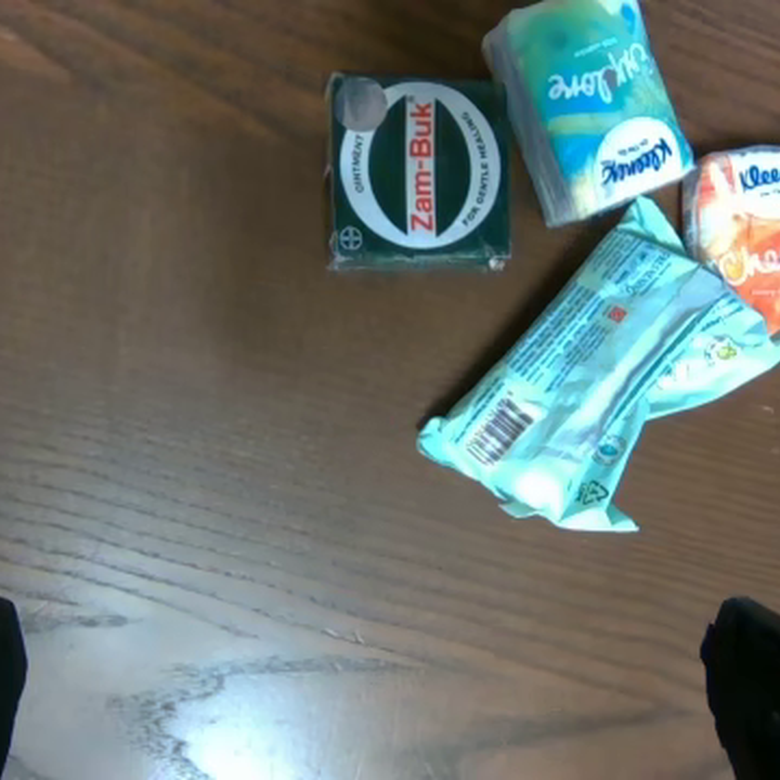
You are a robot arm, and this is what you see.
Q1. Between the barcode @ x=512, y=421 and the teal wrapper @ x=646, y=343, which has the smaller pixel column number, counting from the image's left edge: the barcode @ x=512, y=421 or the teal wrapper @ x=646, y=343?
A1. The barcode

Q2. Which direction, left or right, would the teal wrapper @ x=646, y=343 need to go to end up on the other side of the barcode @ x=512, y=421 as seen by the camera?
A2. Left

